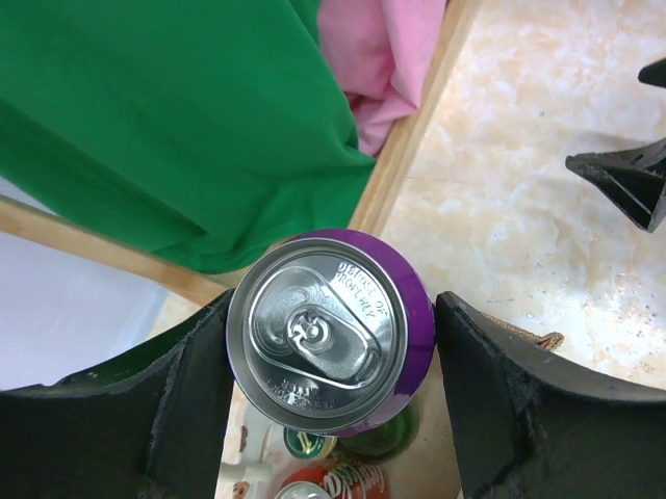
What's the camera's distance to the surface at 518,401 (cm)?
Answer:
8 cm
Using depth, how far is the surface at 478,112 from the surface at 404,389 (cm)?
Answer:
41 cm
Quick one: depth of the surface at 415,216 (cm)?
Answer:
43 cm
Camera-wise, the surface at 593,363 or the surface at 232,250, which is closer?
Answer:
the surface at 593,363
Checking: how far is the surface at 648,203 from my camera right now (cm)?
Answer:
27 cm
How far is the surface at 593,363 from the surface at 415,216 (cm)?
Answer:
21 cm
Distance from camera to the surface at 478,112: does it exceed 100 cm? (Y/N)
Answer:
N
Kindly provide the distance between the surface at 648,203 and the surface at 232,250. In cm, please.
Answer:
39 cm
